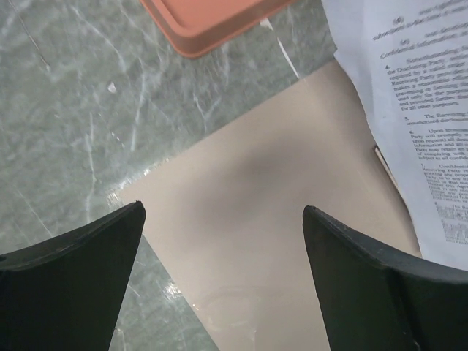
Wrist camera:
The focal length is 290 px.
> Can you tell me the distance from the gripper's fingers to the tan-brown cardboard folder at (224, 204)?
About 16.0 cm.
